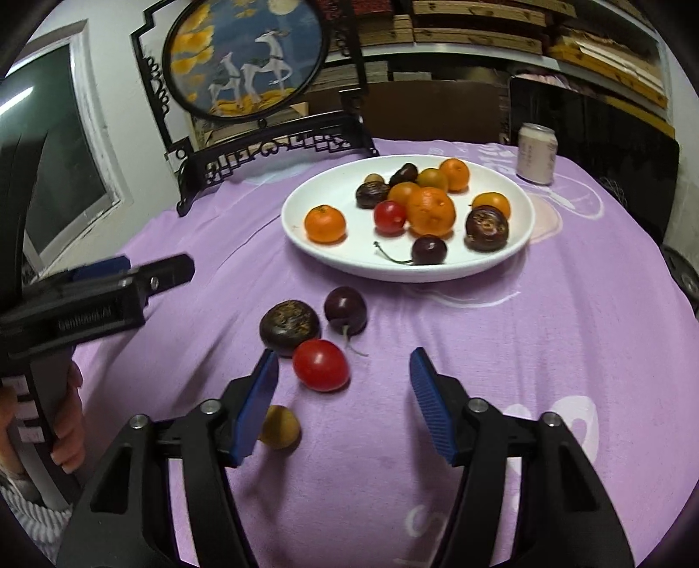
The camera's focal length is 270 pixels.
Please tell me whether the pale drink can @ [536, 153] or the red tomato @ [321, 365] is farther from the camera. The pale drink can
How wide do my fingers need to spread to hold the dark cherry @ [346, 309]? 2.6 cm
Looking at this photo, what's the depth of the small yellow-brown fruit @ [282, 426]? 12.0 cm
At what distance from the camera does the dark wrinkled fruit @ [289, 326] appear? 16.2 cm
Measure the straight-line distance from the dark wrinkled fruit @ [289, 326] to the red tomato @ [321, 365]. 3.7 cm
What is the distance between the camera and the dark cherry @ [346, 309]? 16.3 cm
